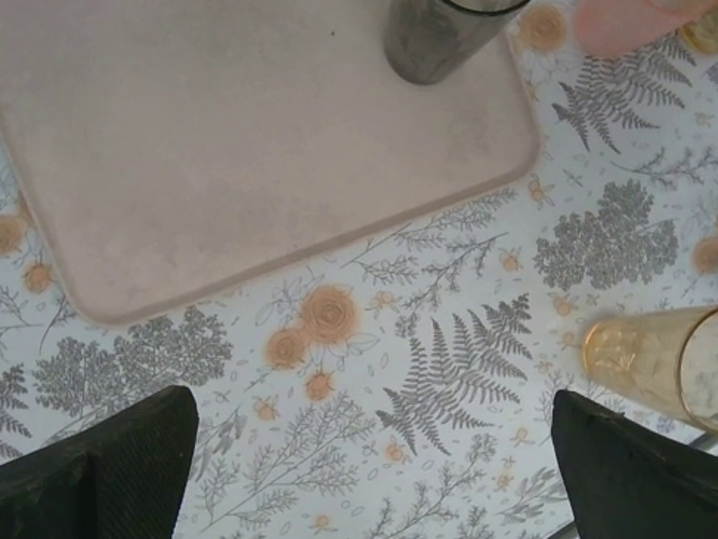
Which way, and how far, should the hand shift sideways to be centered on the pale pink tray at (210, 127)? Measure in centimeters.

left by 12.2 centimetres

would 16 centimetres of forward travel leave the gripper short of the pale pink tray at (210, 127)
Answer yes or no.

yes

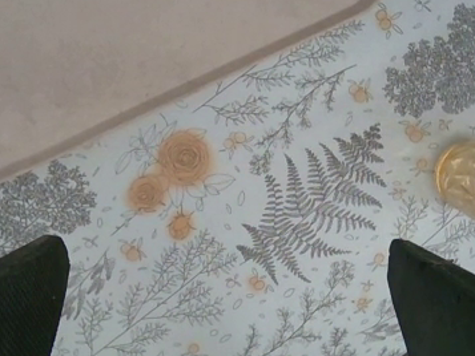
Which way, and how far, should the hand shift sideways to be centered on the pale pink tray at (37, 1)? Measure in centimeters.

left by 14.4 centimetres

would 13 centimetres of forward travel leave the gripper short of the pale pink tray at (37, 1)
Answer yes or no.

yes

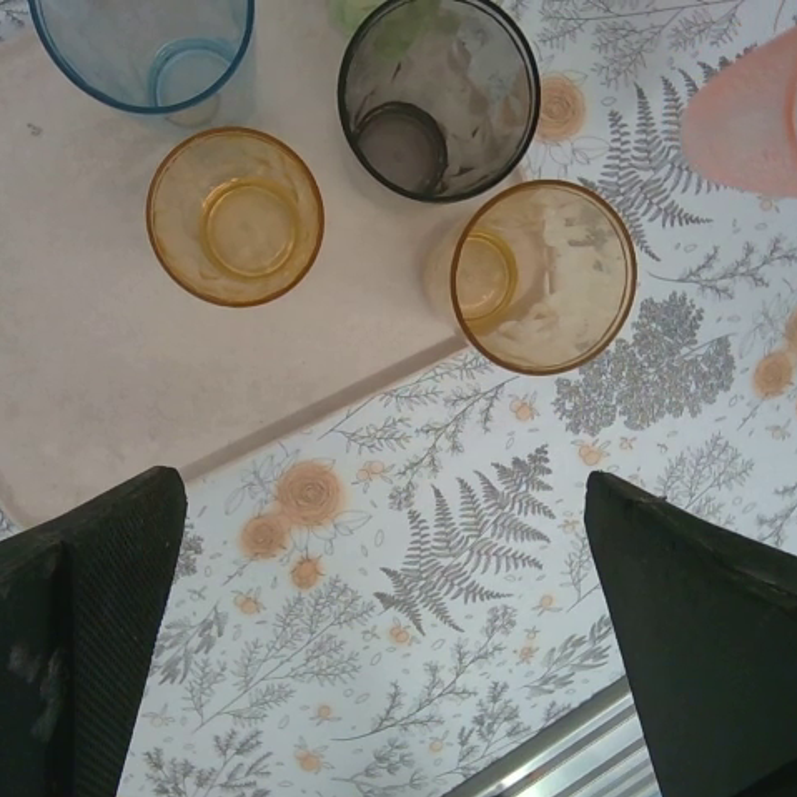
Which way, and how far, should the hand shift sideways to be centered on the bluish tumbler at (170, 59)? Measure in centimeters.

left by 12.4 centimetres

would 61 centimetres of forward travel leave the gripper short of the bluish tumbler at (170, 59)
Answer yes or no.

no

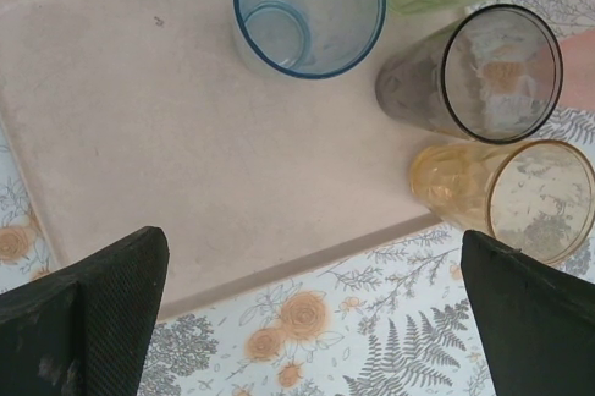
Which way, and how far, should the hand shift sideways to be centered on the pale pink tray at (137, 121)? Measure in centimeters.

left by 13.7 centimetres

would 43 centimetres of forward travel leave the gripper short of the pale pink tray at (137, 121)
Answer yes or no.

no

